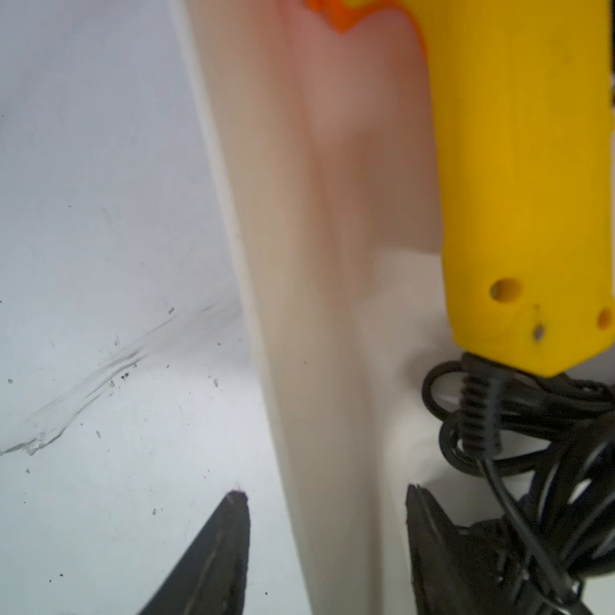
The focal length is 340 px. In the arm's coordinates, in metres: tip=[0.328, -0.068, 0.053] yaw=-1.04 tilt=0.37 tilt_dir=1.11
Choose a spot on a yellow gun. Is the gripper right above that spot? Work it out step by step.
Yellow gun: pixel (523, 186)
Going straight down, the gripper lands at: (336, 429)
Gap right in the image ~ 0.044 m
Gap up in the image ~ 0.076 m
Image right, in the arm's axes = (cos(yaw), sin(yaw)) = (cos(-1.04), sin(-1.04)) = (0.506, -0.862)
Image up, in the arm's axes = (-sin(yaw), cos(yaw)) = (0.862, 0.506)
Move = gap right * image right + gap up * image up = 0.044 * (0.506, -0.862) + 0.076 * (0.862, 0.506) = (0.088, 0.001) m
Goal = tip + move = (0.328, -0.068) + (0.088, 0.001) = (0.416, -0.067) m
Length of the move = sqrt(0.088**2 + 0.001**2) = 0.088 m
Lined up (within 0.02 m)? 0.088 >= 0.02, so no
